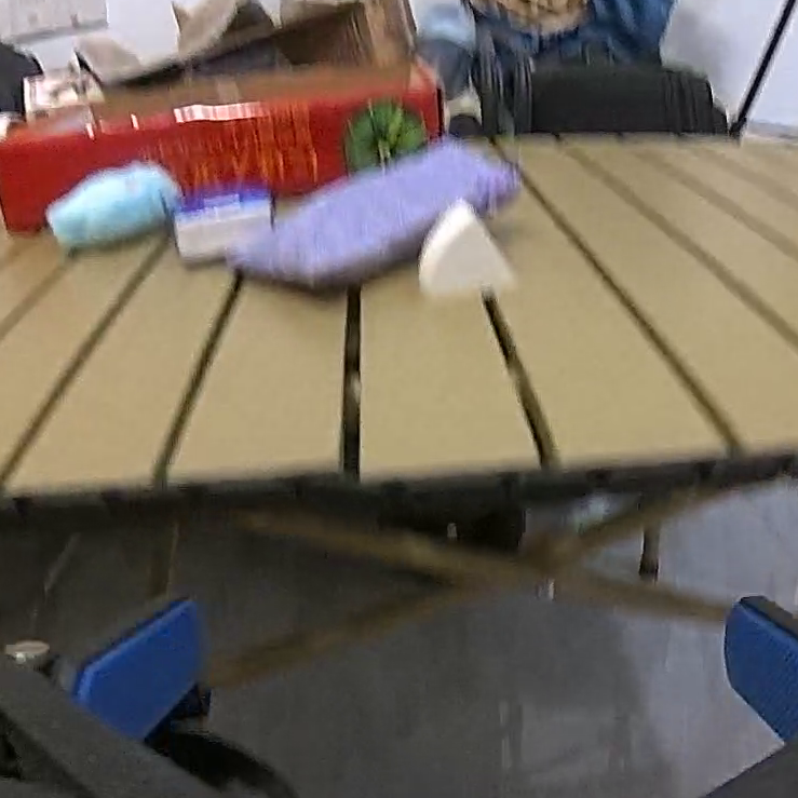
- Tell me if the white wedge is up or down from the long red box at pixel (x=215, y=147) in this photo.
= down
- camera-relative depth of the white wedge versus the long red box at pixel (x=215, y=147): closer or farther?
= closer
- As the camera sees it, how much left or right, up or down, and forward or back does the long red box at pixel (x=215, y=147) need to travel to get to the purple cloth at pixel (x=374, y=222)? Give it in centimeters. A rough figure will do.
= 13 to the right / 9 down / 13 back
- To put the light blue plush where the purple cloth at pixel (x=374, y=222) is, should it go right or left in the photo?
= right
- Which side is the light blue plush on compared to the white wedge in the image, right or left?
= left
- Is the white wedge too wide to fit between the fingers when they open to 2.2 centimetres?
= yes
